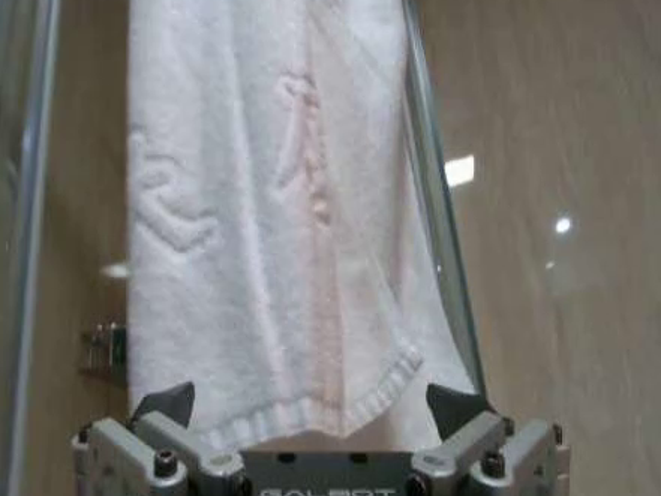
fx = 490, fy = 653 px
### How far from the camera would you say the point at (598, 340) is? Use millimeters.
1027 millimeters

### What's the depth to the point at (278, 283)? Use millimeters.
337 millimeters

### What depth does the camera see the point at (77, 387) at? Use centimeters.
109.4 centimeters

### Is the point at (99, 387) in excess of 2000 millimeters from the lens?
Nope

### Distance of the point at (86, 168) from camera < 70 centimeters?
Nope

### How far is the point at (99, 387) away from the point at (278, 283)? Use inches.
40.0 inches

